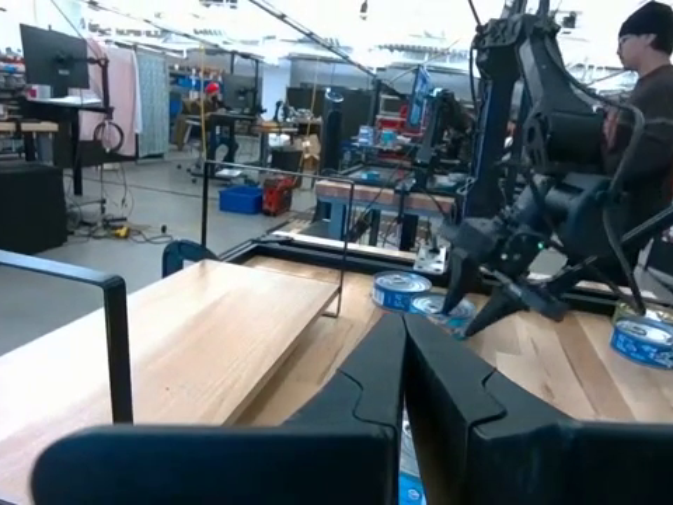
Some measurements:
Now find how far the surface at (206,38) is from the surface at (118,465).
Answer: It comes to 4.54 metres.
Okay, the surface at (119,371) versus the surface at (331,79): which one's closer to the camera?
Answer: The surface at (119,371) sits closer.
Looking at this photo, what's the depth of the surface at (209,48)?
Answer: It's 4.07 metres away.
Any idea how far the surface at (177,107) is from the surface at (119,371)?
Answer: Roughly 4.74 metres.
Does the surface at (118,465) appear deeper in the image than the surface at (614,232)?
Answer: No
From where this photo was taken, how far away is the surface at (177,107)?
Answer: I'd estimate 4.48 metres.
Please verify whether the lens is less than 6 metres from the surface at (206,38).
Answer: Yes
